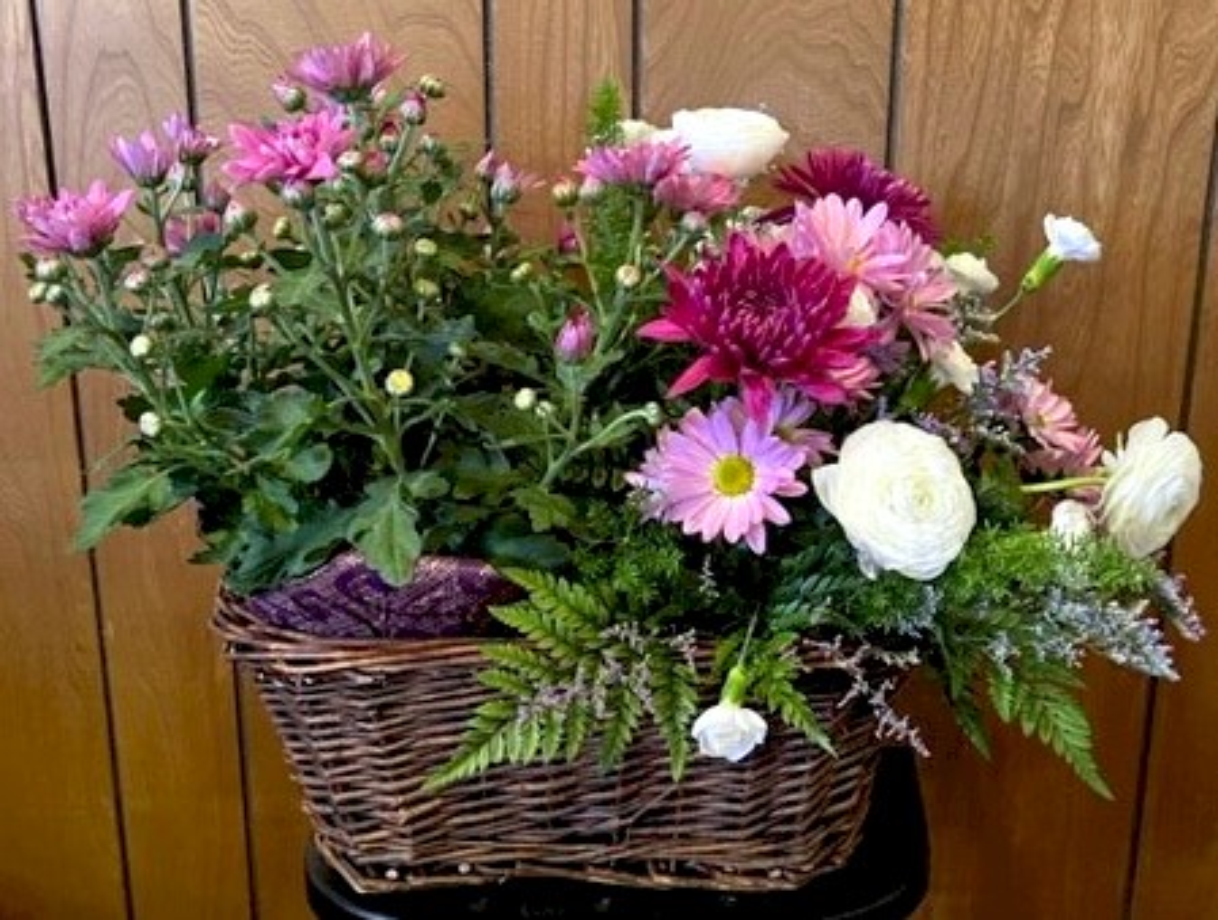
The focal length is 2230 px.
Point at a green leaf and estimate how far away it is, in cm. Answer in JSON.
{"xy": [386, 533], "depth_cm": 92.6}
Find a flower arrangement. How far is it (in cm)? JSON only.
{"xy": [611, 411], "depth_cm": 98.9}
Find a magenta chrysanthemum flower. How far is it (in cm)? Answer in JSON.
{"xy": [766, 327], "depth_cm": 90.3}
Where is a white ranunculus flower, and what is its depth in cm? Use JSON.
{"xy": [899, 500], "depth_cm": 91.1}
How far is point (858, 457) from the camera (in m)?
0.931
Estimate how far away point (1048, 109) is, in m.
1.205
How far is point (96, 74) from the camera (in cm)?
119.9
